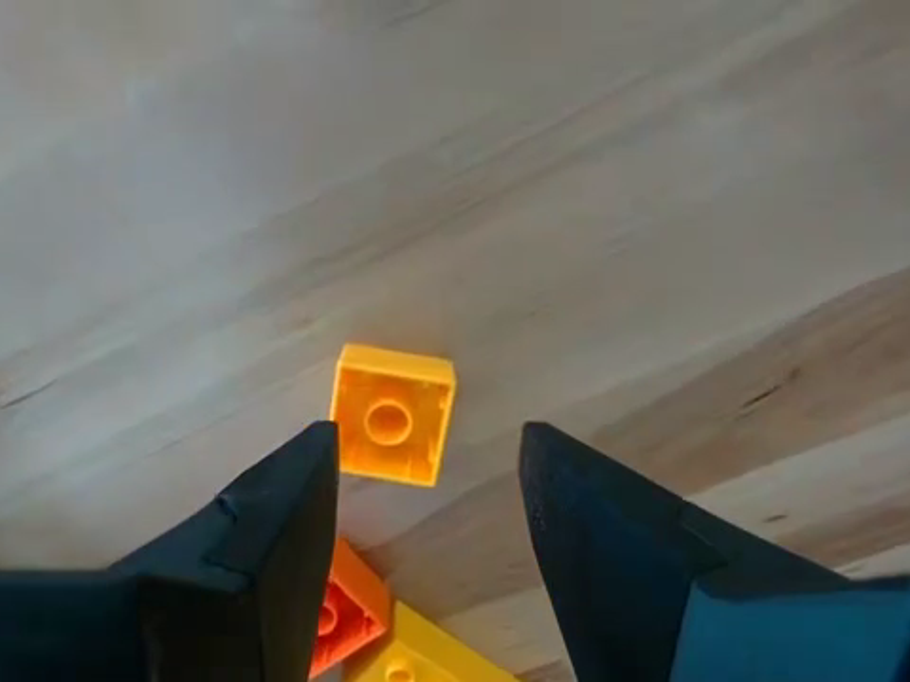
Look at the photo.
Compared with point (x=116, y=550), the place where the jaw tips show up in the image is higher.
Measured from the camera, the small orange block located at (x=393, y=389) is 16.9cm away.
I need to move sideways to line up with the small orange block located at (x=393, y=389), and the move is 0.8cm left.
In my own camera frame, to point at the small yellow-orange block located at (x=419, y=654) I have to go down.
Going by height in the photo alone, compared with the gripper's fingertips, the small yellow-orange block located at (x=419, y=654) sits lower.
